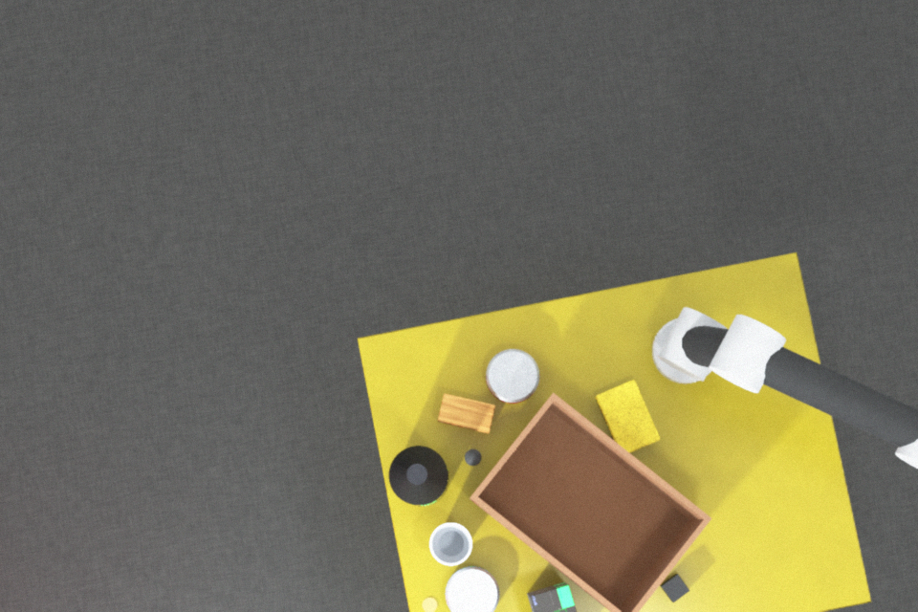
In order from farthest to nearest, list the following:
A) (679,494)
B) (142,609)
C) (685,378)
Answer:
(142,609), (685,378), (679,494)

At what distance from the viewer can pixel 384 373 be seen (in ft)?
11.176

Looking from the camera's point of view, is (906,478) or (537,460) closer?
(537,460)

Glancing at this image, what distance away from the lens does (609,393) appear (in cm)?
337.5

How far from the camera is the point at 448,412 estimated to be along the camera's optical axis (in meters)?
3.359

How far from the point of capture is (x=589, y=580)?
11.052 ft

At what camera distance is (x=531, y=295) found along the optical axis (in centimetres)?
417.1

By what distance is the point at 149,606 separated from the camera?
4114 mm

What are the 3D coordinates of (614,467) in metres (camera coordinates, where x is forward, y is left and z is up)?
(3.387, -0.247, -0.256)

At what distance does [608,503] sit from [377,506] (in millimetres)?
852

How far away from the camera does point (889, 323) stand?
13.653 ft

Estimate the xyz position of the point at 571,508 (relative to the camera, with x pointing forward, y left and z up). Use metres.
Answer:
(3.380, -0.178, -0.321)

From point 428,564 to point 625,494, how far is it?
1.088 feet

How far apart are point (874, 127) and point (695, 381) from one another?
3.452 feet

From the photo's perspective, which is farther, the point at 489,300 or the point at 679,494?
the point at 489,300

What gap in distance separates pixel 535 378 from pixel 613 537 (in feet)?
0.924

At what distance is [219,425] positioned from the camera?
4.148 meters
